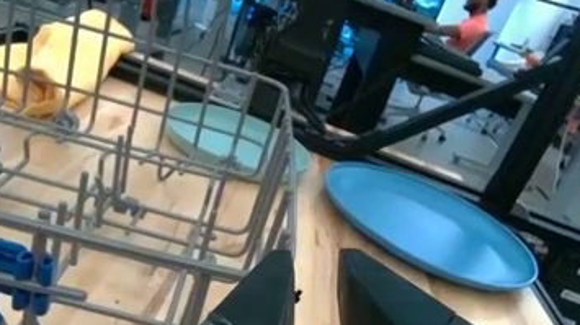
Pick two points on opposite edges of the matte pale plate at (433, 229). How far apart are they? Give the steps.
Actual span ≈ 26.5 cm
Edge pixels: (329, 171), (529, 283)
Span in pixels = √((529 − 329)² + (283 − 171)²) = 229 px
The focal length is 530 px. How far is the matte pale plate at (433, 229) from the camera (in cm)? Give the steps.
Distance = focal length × actual span / span in pixels = 530 × 26.5 / 229 = 61.3 cm
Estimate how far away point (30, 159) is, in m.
0.471
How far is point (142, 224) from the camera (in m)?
0.443
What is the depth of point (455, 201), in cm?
73.7
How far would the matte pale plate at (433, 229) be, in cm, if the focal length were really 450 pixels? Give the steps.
Distance = focal length × actual span / span in pixels = 450 × 26.5 / 229 = 52.1 cm
